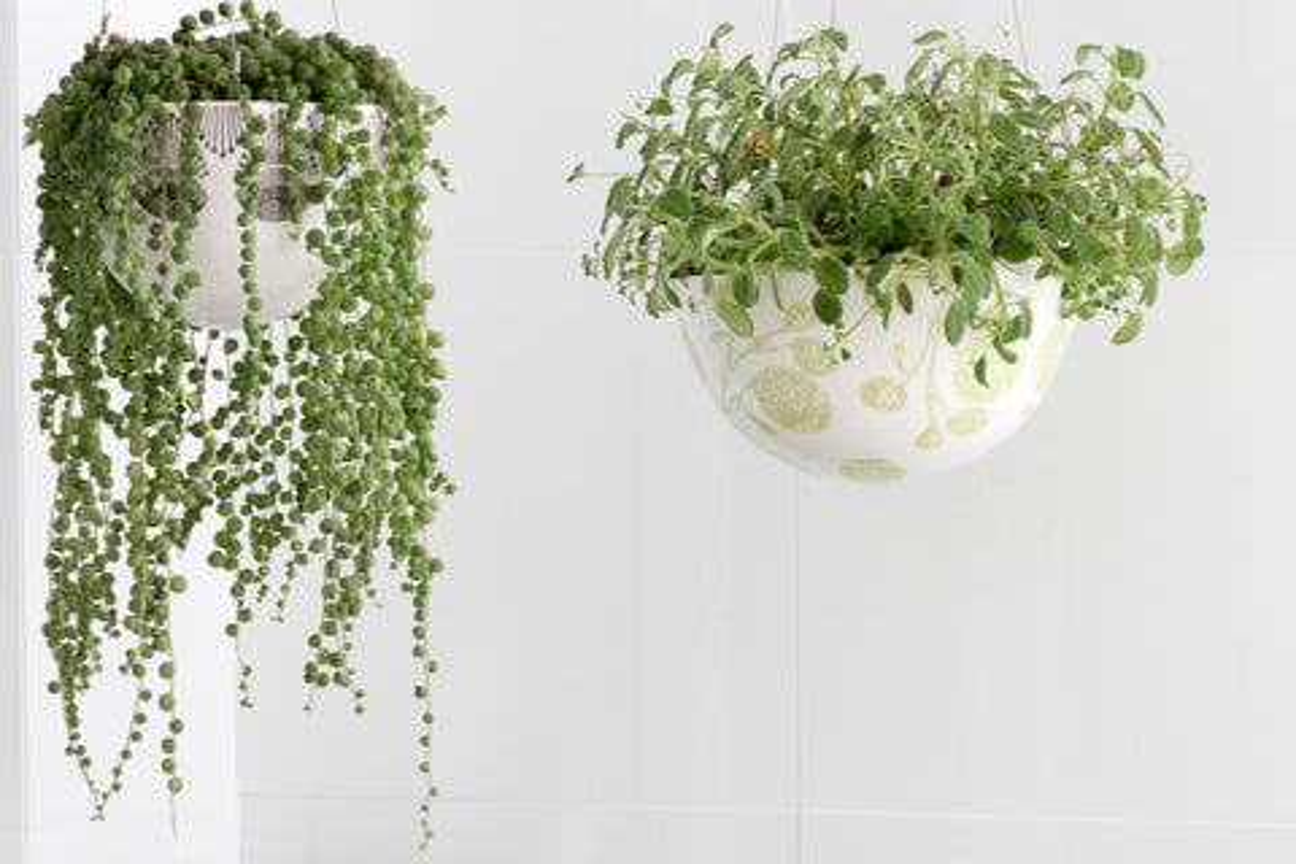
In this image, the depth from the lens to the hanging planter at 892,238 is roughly 1.4 meters.
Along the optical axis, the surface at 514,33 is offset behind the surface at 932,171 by 0.3 meters.
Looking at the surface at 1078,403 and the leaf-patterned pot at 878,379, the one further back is the surface at 1078,403.
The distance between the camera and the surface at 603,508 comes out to 1.8 meters.
